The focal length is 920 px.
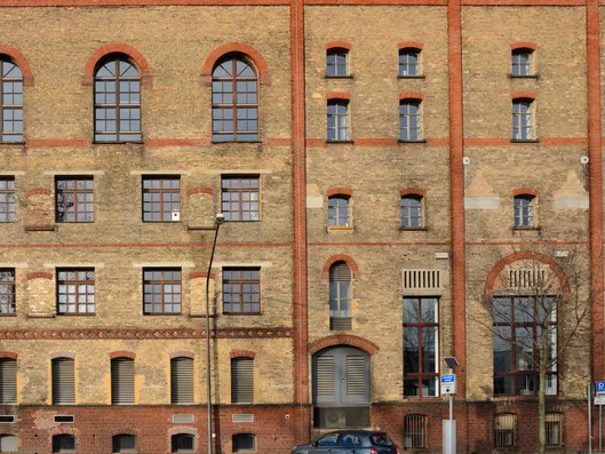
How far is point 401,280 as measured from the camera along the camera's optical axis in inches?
1407

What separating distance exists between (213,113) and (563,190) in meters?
14.1

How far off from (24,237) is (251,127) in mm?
9750

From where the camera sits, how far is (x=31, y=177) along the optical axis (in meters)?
35.5

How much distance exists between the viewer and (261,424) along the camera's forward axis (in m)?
35.1

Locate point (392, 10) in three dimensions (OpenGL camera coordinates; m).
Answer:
(3.57, 8.54, -36.45)

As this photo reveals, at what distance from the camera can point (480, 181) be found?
119ft

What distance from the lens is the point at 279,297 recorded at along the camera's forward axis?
35618 millimetres

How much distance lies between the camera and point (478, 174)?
36.1 meters

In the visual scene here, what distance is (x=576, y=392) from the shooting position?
3596cm

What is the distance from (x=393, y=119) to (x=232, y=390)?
12.2m

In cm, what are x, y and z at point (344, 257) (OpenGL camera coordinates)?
(164, -120, -3571)

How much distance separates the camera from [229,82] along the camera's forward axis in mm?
36565

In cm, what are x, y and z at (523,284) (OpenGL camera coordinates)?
(857, -222, -3587)

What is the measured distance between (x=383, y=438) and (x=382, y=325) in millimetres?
6653

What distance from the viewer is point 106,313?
116ft

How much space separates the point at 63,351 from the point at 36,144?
317 inches

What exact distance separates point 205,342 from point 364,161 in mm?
9318
